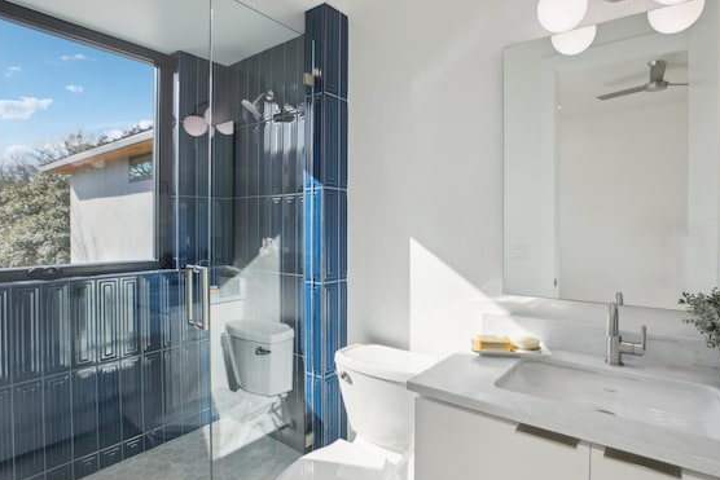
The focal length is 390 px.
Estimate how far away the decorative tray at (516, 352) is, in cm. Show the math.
Opposite edges: (473, 353), (549, 351)
True span ≈ 26.4 cm
Span in the image = √((549 − 473)² + (353 − 351)²) = 76 px
Distance from the camera = focal length × true span ÷ span in the image = 390 × 26.4 ÷ 76 = 135.5 cm
